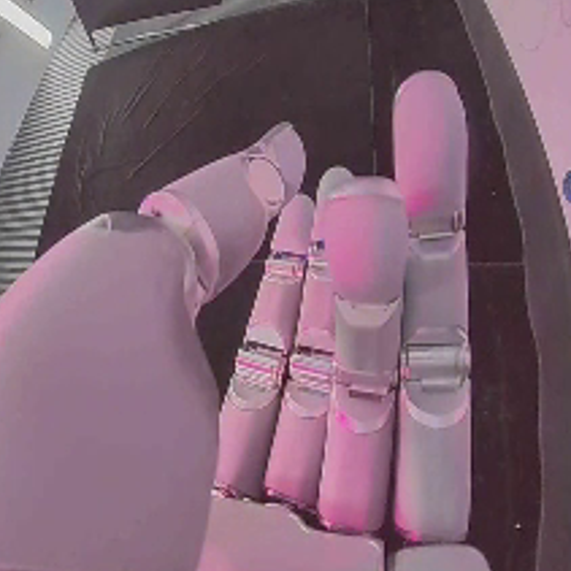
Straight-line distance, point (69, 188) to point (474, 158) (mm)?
1189 millimeters
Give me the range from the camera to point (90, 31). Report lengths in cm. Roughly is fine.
119 centimeters
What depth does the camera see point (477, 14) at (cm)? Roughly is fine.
38 centimeters
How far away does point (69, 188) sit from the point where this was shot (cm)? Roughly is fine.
105 centimeters
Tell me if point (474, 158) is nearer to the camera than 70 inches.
Yes
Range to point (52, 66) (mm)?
1371 millimeters
